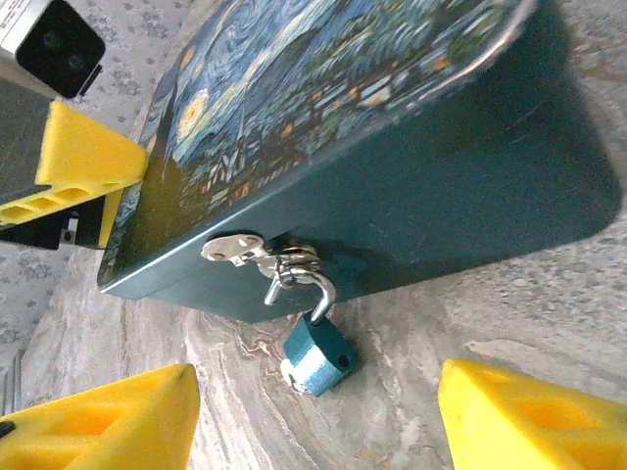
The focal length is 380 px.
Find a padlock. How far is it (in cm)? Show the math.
Pixel: (320, 356)
Endpoints: (294, 328), (337, 382)
Span in pixels = √((337 - 294)² + (382 - 328)²) = 69 px
True span ≈ 2.4 cm
Depth = focal length × true span / span in pixels = 380 × 2.4 / 69 = 13.2 cm
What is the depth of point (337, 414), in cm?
14.0
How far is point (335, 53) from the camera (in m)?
0.085
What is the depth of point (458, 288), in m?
0.125
